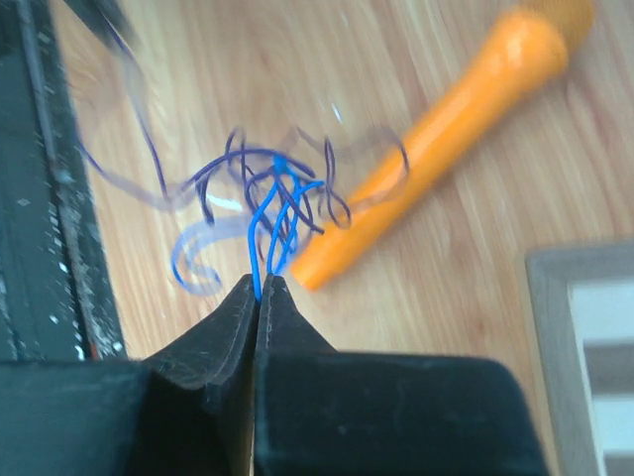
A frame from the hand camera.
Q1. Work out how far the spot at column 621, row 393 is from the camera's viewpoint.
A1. 25.3 cm

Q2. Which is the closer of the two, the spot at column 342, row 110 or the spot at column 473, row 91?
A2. the spot at column 473, row 91

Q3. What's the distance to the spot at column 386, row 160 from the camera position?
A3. 27.7 cm

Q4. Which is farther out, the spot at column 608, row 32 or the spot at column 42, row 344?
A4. the spot at column 42, row 344

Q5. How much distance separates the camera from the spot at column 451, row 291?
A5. 29.3 cm

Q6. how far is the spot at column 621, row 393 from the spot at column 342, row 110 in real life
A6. 24.0 cm

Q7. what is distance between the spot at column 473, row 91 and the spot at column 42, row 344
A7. 37.6 cm

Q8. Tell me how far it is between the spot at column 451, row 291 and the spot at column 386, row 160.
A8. 9.7 cm

